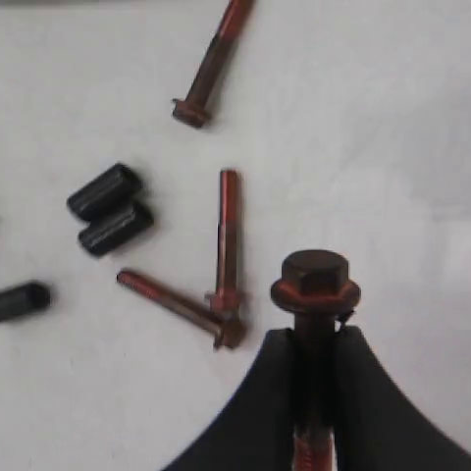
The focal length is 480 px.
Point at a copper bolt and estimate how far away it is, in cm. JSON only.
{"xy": [226, 299], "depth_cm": 23.7}
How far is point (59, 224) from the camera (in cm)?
27.1
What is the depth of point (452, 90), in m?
0.245
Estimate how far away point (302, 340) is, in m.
0.102
